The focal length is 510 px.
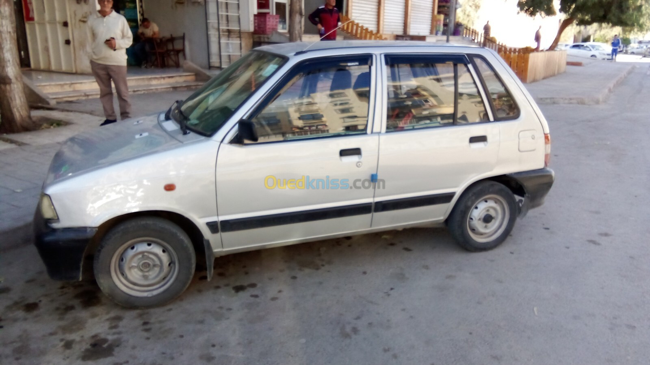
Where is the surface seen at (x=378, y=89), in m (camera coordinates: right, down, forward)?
(0.40, -0.70, 3.79)

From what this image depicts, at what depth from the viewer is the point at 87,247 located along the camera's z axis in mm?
3277

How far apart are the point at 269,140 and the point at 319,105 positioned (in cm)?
48

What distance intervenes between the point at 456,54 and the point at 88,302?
335cm

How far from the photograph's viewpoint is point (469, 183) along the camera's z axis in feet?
13.7

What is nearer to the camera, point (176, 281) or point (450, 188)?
point (176, 281)

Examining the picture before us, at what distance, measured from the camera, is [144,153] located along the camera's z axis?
330cm

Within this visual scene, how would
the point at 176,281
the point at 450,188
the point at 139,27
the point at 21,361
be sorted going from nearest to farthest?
the point at 21,361 < the point at 176,281 < the point at 450,188 < the point at 139,27

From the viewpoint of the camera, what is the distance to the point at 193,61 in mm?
13969

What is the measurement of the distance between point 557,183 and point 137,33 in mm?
12285

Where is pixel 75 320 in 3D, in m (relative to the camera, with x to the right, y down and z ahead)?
(-1.66, 0.92, 3.35)

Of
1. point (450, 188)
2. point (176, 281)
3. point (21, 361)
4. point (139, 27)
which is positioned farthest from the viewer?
point (139, 27)

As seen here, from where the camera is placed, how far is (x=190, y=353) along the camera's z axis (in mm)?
3041

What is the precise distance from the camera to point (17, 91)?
7355 millimetres

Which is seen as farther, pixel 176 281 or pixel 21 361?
pixel 176 281

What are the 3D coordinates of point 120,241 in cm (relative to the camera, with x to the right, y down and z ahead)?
(-133, 38, 329)

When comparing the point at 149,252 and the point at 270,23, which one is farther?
the point at 270,23

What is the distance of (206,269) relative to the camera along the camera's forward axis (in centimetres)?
370

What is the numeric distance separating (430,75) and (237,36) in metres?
11.3

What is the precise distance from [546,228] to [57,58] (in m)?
12.0

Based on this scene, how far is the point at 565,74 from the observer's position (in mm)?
21938

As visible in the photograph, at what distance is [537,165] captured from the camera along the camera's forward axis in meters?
4.40

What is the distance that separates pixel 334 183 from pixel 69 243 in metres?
1.79
